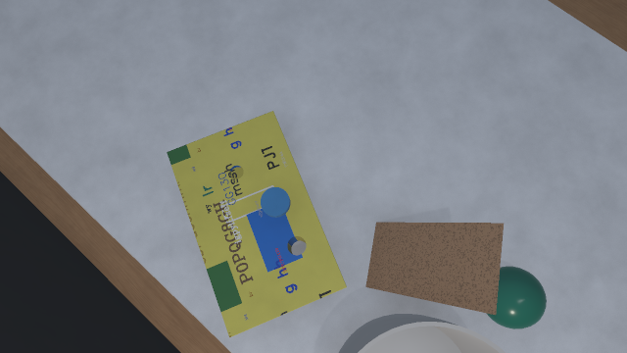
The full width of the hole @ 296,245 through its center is 2.0 cm.
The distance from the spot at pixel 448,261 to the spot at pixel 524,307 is 9.9 cm.
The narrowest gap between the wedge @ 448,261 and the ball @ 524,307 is 2.7 cm.
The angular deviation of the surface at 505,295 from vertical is 54 degrees.
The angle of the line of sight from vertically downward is 14 degrees.
